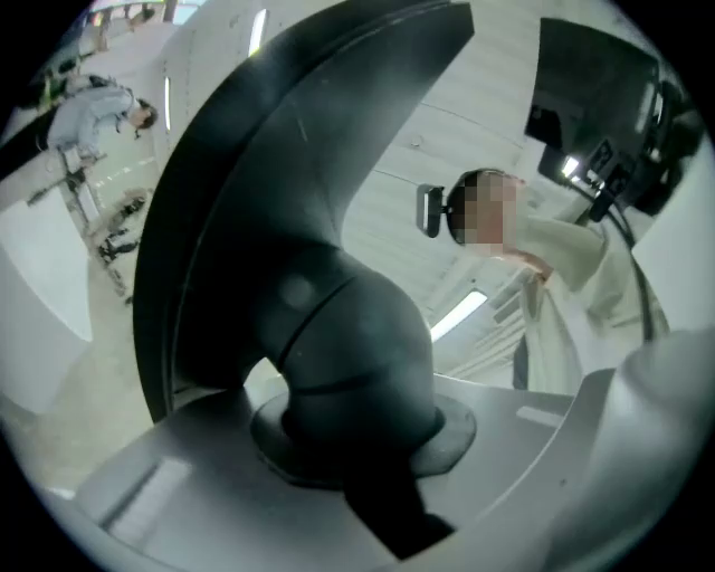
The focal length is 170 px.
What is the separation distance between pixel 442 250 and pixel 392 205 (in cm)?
73.7

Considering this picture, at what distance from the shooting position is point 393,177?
1452 millimetres

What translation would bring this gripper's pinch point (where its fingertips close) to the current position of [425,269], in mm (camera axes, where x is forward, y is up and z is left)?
(1828, 218, -822)

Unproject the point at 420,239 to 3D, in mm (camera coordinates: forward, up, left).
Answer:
(1747, 482, -706)

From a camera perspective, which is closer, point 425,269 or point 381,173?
point 381,173

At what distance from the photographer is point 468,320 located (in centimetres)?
208.0

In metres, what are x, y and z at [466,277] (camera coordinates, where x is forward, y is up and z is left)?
(1.741, 0.067, -1.273)

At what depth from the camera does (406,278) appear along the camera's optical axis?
83.91 inches

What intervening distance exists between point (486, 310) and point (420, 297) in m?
0.904

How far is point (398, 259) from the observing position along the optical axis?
6.590ft

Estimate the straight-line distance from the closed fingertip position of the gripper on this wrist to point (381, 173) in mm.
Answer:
1792

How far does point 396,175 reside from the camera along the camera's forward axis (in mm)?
1437

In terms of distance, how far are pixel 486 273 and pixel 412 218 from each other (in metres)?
1.036

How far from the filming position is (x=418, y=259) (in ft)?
6.235

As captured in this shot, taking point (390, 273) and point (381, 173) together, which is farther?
point (390, 273)

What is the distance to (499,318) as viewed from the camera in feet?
6.041

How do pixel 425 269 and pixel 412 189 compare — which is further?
pixel 425 269

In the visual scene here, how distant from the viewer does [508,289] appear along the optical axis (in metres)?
1.579

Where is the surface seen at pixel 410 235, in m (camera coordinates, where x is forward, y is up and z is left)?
(1.764, 0.533, -0.598)

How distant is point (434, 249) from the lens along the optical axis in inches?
68.75

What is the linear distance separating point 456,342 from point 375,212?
2.348 metres

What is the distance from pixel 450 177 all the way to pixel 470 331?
82.69 inches

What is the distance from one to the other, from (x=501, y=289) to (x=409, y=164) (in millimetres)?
1713
